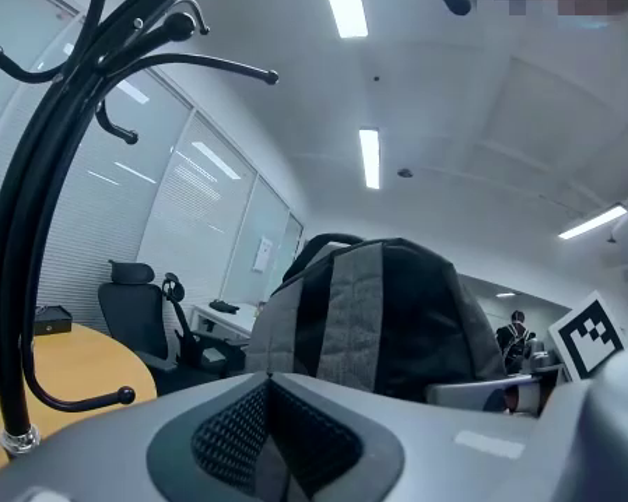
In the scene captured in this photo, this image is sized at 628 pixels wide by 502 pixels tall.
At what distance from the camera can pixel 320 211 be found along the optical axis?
12.531ft

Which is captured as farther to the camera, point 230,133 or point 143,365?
point 230,133

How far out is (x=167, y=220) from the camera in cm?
128.6

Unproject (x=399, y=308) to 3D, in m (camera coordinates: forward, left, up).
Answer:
(0.225, -0.095, -0.060)

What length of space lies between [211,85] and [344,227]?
109.66 inches

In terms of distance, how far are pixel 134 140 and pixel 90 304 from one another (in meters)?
1.29

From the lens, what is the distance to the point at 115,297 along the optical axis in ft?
2.58

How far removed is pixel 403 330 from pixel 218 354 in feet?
5.47

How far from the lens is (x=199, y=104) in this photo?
1.34 meters

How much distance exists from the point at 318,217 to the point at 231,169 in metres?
2.15

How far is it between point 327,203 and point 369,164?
4.675ft

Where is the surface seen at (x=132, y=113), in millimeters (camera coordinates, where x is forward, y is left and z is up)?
(876, 1037, 891)

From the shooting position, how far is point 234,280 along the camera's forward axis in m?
2.19

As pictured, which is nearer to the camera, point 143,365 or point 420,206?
point 143,365

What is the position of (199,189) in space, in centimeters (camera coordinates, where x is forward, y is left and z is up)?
(153.2, 91.0, 52.8)

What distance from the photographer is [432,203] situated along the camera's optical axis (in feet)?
10.54

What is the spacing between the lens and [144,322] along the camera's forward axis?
955 millimetres

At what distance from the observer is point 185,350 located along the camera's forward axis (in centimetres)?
119.9

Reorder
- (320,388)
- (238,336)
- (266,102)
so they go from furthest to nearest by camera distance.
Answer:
(266,102), (238,336), (320,388)

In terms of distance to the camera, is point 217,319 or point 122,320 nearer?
point 122,320

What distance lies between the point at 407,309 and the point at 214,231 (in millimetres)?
1877

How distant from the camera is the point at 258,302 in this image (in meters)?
2.81

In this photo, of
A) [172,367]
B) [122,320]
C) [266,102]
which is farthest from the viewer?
[266,102]
